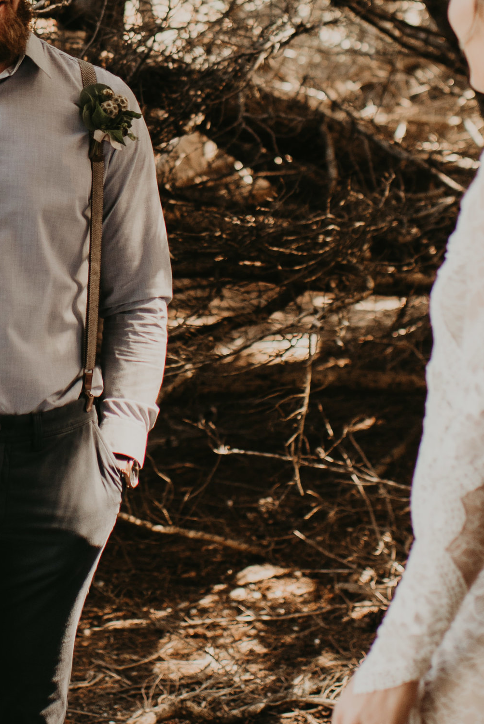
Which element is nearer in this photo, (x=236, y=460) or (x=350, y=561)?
(x=350, y=561)

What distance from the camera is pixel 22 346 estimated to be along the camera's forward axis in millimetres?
2467

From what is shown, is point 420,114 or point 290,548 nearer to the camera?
point 290,548

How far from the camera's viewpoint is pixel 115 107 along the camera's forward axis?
103 inches

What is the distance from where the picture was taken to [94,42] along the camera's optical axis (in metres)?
4.97

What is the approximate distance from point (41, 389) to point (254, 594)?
315 centimetres

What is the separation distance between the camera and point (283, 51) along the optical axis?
6.52 m

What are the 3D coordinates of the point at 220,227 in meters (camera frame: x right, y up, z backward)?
(-0.08, 0.54, -5.39)

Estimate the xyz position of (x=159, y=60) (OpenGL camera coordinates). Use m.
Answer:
(-0.32, 1.17, -5.12)

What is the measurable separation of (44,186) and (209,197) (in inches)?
113

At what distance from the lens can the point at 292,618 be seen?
5.23 meters

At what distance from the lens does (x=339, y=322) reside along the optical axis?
5747mm

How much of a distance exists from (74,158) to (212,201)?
2783mm

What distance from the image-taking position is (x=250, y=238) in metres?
5.44

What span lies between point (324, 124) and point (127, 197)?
3393 millimetres

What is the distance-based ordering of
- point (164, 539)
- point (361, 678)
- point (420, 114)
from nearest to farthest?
point (361, 678) < point (164, 539) < point (420, 114)

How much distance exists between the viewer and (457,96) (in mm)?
7414

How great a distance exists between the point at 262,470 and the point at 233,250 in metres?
1.57

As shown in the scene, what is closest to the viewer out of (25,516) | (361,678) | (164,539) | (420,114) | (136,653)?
(361,678)

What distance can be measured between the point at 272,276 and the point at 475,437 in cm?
384

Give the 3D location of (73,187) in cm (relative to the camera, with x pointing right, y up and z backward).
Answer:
(-33, 34, -260)

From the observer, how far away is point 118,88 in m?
2.67

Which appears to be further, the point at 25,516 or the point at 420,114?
the point at 420,114
